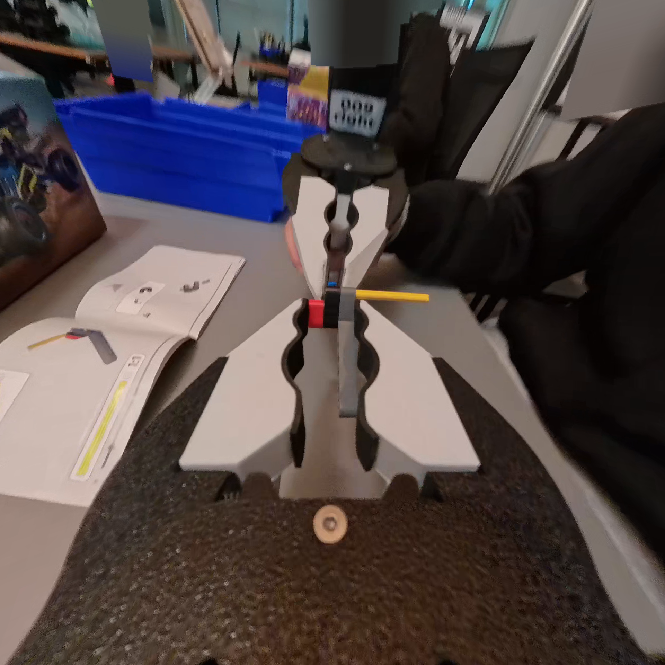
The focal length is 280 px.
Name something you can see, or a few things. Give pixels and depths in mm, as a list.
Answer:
- yellow axle [392, 296]: 147 mm
- open instruction booklet [108, 360]: 188 mm
- grey beam [347, 360]: 143 mm
- black connector [331, 309]: 146 mm

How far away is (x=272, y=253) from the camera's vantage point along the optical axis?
36.1 centimetres

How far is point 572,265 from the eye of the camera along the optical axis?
1.097 feet

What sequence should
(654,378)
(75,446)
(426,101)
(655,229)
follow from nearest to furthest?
(75,446) < (654,378) < (655,229) < (426,101)

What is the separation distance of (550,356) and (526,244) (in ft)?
0.45

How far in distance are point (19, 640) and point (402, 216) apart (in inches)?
14.65

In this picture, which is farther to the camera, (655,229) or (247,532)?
(655,229)

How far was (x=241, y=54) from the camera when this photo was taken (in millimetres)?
4268

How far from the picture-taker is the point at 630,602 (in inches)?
6.02

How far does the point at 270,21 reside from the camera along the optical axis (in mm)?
4541

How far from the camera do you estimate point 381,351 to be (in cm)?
9.9

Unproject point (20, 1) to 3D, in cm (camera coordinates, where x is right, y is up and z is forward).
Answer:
(-220.6, 234.3, 197.3)

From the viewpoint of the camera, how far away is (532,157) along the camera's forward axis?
3031 mm

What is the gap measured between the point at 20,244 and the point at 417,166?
1.02 meters

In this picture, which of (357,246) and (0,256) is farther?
(0,256)

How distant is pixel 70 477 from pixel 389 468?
188 millimetres

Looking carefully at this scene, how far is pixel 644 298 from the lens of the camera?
0.24 m

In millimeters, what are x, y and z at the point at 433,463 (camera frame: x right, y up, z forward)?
(23, -30, 64)
